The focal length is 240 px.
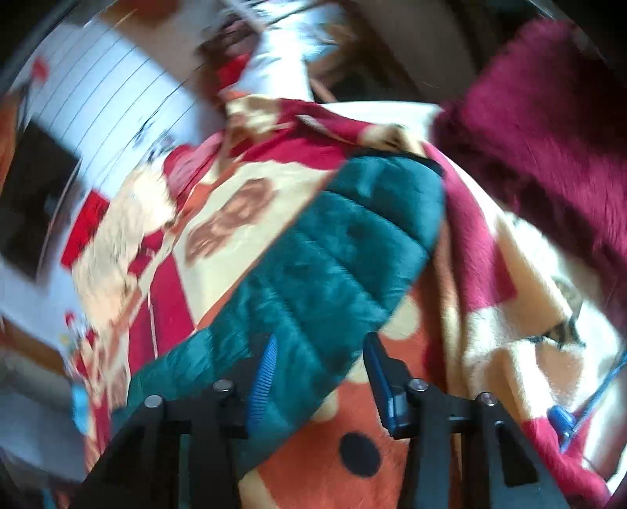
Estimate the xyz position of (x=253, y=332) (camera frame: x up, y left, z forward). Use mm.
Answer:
(-42, 46, 174)

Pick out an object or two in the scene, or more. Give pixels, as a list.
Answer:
- dark red fuzzy throw [548, 129]

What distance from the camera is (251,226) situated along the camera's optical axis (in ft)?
0.957

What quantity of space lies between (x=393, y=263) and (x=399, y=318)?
3.5 cm

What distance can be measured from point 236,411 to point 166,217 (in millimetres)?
883

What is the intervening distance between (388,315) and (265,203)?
23.2 centimetres

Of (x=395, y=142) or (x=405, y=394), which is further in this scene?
(x=395, y=142)

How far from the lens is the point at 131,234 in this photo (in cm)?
72.9

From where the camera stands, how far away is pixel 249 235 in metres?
0.283

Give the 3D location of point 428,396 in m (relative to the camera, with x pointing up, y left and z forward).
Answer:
(-0.040, -0.038, 0.067)

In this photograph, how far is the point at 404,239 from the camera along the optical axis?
13.4 centimetres

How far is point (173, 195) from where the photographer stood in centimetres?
70.6

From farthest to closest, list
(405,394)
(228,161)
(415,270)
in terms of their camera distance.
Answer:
(228,161), (415,270), (405,394)

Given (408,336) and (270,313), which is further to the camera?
(270,313)

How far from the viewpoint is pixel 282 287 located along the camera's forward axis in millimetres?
178

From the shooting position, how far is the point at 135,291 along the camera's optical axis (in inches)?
27.08

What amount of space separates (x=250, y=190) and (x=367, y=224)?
254 mm

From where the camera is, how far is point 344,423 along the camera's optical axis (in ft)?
0.421
